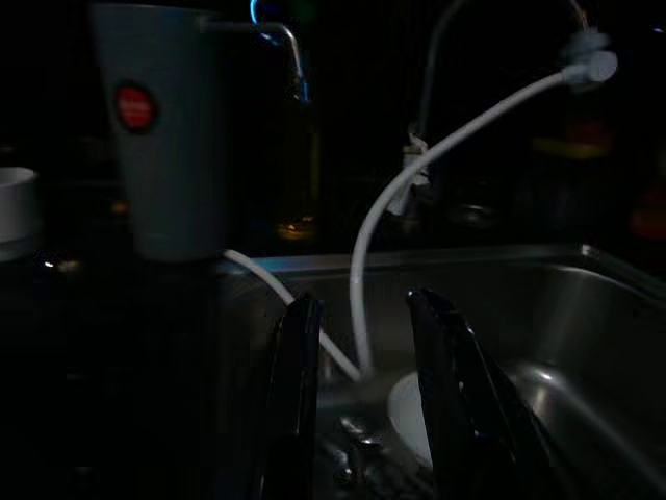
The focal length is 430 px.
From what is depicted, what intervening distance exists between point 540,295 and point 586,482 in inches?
8.89

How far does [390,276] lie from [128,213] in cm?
30.3

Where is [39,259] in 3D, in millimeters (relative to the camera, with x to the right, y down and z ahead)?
(-303, 11, 433)

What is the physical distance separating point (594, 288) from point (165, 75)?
55.9 cm

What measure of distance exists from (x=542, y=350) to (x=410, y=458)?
0.818 ft

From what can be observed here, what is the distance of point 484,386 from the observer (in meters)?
0.07

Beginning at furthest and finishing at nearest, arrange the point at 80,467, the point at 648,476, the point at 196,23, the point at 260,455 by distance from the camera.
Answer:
1. the point at 648,476
2. the point at 196,23
3. the point at 80,467
4. the point at 260,455

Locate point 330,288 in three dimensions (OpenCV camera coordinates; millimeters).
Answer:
(-7, 47, 512)

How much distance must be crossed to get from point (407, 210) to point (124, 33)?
362 millimetres

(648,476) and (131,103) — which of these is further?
(648,476)

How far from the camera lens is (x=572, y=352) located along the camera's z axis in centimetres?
57.4

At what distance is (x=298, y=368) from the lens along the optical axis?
77mm

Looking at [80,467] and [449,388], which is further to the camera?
[80,467]

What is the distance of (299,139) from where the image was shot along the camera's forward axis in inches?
18.95

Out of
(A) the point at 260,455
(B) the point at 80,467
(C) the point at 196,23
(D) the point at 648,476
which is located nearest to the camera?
(A) the point at 260,455

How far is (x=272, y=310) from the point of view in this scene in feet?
1.58

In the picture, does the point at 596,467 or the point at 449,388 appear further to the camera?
the point at 596,467

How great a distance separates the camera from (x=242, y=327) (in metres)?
0.45

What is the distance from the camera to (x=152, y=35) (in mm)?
353

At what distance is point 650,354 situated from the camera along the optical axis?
0.49 metres

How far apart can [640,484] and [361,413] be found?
12.61 inches

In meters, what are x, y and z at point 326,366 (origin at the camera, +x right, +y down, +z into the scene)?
(-0.013, 0.152, 0.555)

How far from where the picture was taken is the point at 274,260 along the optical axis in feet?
1.64
